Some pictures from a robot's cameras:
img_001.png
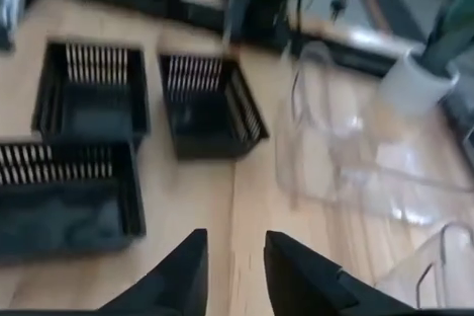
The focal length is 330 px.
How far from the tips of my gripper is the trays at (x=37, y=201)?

about 0.273 m

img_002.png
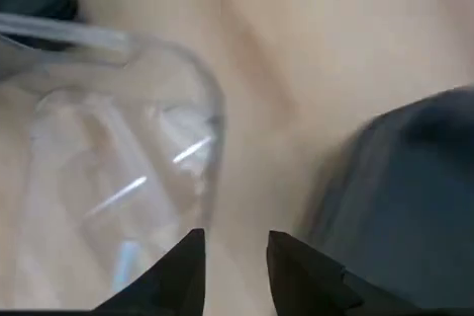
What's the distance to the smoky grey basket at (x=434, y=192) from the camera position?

about 0.213 m

